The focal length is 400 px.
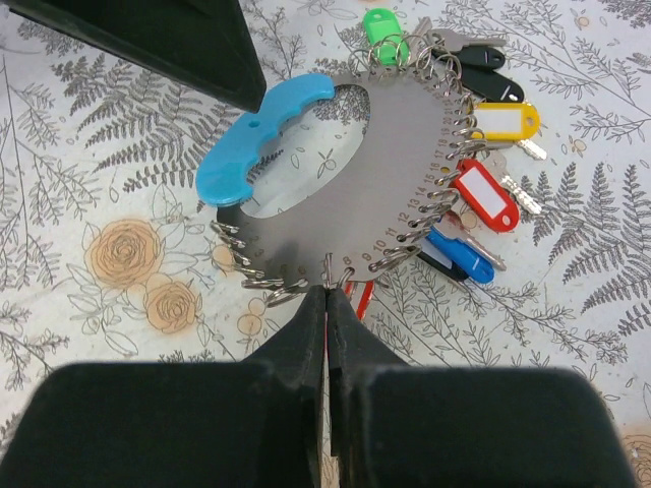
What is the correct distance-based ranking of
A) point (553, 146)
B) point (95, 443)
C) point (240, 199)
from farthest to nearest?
point (553, 146) > point (240, 199) > point (95, 443)

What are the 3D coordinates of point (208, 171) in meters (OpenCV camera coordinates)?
(-0.060, -0.038, 0.196)

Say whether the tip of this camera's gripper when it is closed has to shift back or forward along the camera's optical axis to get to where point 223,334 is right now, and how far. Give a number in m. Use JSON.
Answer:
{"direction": "forward", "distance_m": 0.056}

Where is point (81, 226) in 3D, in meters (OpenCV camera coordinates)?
(-0.138, -0.012, 0.220)

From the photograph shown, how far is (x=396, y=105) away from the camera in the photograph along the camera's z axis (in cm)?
22.2

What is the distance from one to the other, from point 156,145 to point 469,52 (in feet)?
0.67

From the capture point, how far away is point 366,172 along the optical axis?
0.20m

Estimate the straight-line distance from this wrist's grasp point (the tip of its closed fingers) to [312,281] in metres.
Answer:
0.01

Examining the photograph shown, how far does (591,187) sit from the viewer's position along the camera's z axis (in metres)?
0.24

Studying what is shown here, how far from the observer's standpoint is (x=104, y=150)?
0.23m

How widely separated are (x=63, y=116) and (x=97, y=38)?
16.7 cm

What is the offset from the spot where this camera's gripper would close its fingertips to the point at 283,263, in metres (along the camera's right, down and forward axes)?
(-0.018, -0.012, 0.016)

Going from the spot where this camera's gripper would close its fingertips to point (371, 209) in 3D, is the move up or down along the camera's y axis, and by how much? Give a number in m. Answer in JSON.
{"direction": "up", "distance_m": 0.036}

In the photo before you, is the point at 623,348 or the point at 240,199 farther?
the point at 623,348

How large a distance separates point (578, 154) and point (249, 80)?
0.21m

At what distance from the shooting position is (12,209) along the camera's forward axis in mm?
221

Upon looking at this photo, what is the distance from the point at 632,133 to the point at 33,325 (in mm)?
364

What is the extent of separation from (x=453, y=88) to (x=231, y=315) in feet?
0.56

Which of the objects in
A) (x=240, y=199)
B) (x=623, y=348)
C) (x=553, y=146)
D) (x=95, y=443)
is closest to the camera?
(x=95, y=443)

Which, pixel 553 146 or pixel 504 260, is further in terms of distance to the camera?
pixel 553 146

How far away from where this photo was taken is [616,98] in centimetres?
25.5

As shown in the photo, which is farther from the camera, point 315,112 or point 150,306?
point 315,112

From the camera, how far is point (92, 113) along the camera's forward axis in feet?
0.79

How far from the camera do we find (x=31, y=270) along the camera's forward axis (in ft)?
0.69

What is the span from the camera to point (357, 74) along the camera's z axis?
0.25 metres

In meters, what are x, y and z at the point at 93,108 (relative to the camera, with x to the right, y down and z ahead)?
(-0.144, -0.086, 0.241)

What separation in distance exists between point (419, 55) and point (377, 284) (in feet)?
0.47
